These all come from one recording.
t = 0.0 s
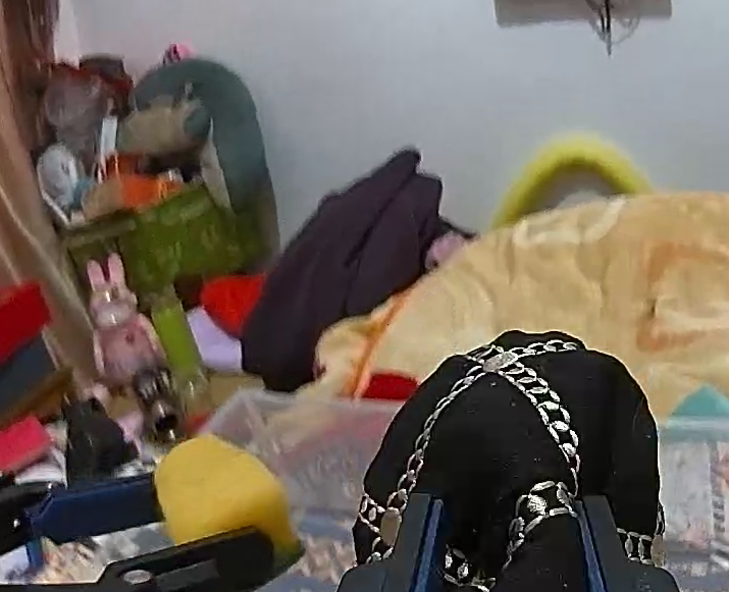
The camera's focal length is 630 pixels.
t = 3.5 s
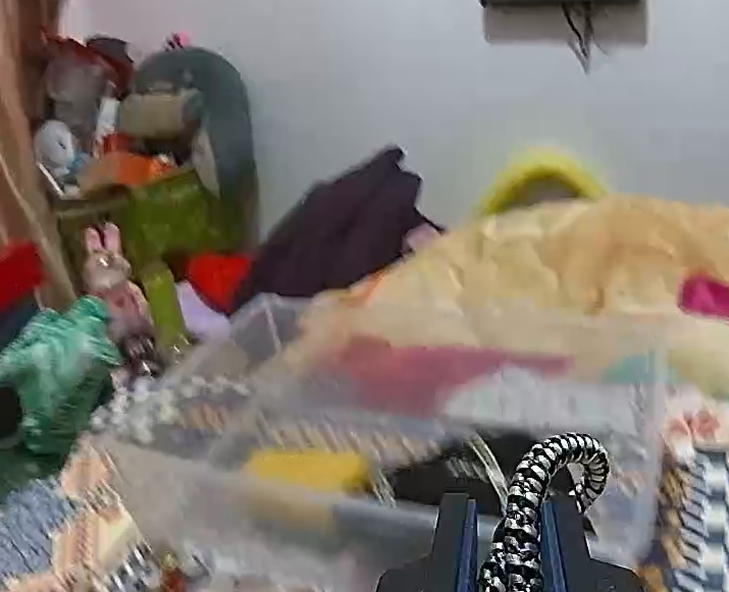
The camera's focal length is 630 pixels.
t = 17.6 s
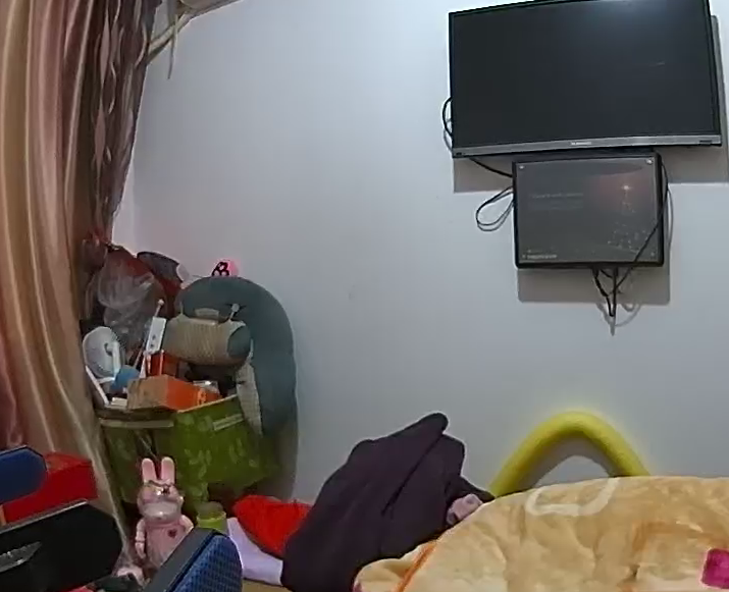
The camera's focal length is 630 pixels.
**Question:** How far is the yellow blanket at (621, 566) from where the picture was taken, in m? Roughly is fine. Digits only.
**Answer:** 0.8

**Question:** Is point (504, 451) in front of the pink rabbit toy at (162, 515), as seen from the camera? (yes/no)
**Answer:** No.

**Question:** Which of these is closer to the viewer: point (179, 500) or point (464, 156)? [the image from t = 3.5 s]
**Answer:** point (179, 500)

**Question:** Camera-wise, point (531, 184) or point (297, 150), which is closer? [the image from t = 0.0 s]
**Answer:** point (531, 184)

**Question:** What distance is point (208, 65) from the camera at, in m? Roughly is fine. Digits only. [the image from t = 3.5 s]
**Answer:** 1.8

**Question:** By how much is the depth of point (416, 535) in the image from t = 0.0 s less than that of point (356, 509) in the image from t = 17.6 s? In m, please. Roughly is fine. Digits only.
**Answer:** 1.0

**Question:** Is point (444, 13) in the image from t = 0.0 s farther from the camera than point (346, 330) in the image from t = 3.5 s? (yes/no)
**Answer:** Yes.

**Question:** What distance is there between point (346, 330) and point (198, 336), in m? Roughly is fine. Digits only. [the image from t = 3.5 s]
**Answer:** 0.9

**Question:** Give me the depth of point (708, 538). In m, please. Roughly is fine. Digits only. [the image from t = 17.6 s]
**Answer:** 0.8

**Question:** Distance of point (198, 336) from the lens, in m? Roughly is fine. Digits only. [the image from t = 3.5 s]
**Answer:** 1.2

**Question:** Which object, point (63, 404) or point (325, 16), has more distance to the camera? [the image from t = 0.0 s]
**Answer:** point (325, 16)

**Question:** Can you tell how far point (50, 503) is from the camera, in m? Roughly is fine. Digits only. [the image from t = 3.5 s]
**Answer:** 0.4

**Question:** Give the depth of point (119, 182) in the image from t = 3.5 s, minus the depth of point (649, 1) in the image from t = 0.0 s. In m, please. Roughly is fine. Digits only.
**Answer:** 0.4

